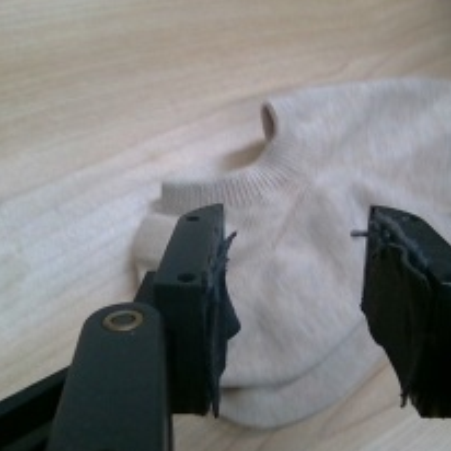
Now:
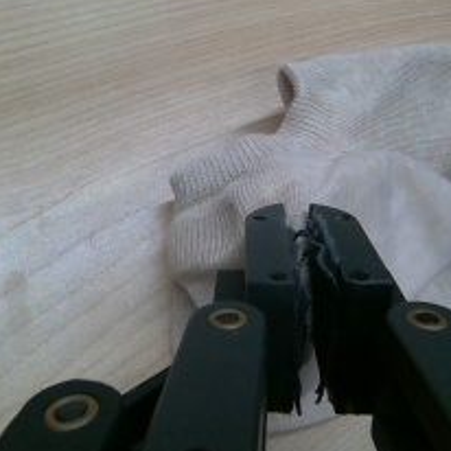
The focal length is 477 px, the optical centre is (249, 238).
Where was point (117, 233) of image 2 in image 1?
[24, 202]
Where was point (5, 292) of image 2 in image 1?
out of view
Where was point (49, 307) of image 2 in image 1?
out of view
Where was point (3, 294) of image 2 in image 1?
out of view
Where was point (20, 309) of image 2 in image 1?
out of view
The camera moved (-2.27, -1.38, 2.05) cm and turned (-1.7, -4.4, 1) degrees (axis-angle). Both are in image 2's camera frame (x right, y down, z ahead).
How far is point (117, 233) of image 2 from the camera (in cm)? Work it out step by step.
In image 1: (24, 202)
Lens distortion: small
Corrected for the turn = (24, 202) rotated by (1.7, 4.4, -1) degrees = (66, 193)
Parallax in x = 66 - 117 = -51 px
Pixels from centre = 66 - 249 = -183 px
Depth = (focal length * move right - pixels from centre * move ahead) / parallax = (477 * (-2.27) - (-183) * 2.05) / (-51) = (-1082.79 - (-375.15)) / (-51) = -707.64 / (-51) = 13.9 cm
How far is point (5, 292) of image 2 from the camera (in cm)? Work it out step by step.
In image 1: out of view, so can't triangulate
Depth by eye: about 12.5 cm
